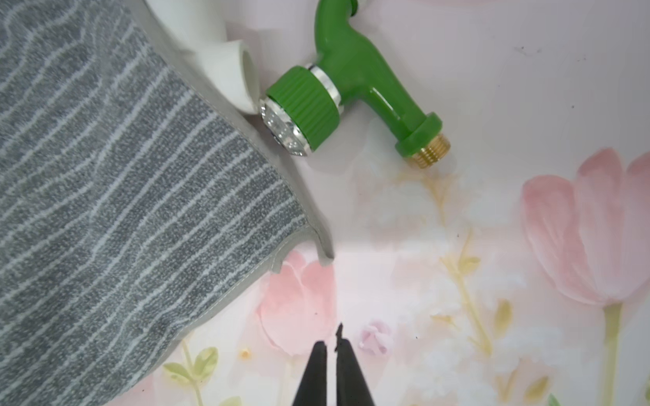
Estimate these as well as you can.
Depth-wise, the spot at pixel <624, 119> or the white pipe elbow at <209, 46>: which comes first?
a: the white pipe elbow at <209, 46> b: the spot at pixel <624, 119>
a: the white pipe elbow at <209, 46>
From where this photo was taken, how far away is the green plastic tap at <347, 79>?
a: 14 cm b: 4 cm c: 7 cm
a: 14 cm
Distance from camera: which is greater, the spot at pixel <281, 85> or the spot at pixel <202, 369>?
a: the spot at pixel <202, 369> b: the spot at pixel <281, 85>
a: the spot at pixel <202, 369>
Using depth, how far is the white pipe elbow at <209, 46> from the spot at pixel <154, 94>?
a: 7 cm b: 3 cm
b: 3 cm
